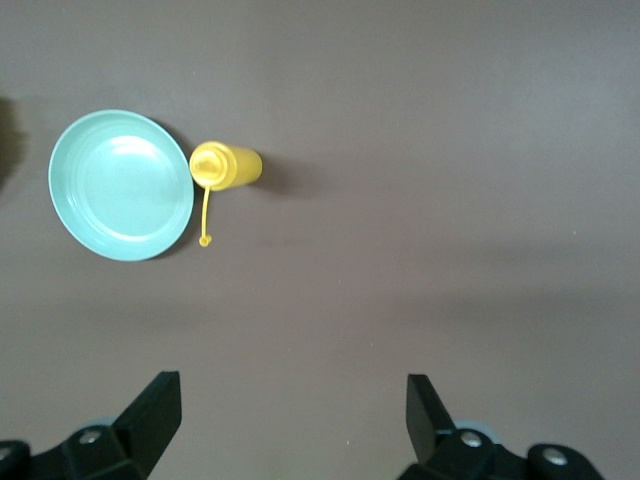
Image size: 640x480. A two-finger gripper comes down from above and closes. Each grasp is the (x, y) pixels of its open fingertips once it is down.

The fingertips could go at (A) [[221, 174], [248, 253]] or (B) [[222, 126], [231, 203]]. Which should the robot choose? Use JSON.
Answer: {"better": "B", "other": "finger_hits_object"}

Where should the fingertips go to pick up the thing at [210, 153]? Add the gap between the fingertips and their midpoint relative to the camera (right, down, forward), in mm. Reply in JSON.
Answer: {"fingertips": [[215, 132], [223, 201]], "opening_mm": 70, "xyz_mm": [-106, -77, 399]}

